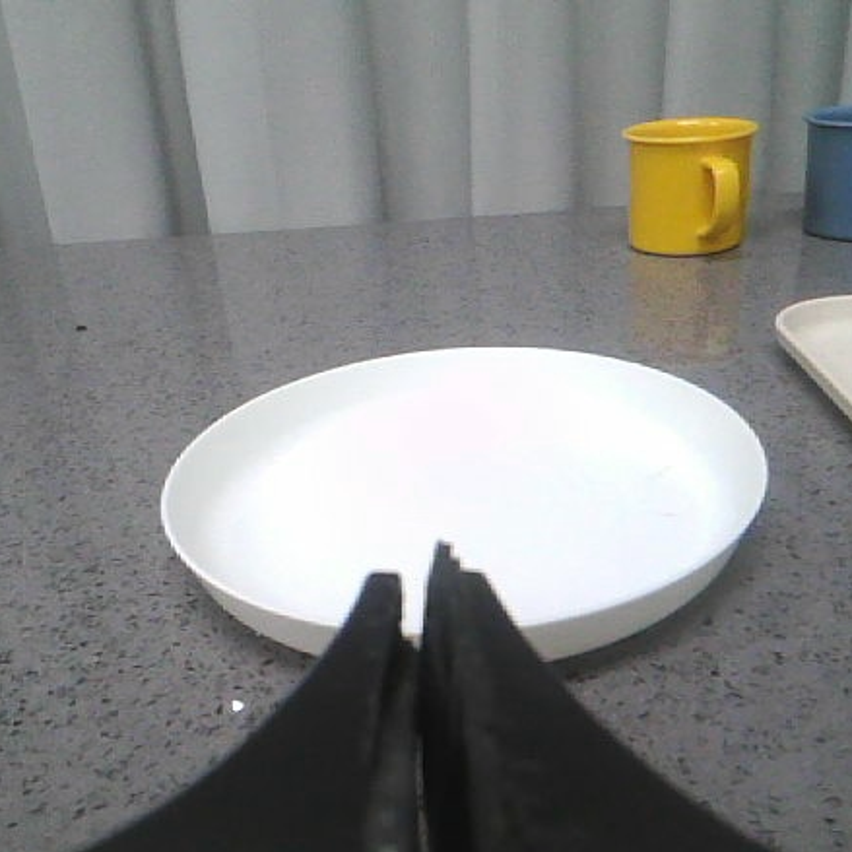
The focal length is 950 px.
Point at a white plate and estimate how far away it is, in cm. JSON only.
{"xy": [590, 480], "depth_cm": 31.9}
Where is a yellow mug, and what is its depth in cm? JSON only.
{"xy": [689, 163], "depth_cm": 54.1}
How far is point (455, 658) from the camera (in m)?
0.095
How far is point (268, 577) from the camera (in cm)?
27.5
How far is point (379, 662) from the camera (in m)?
0.095
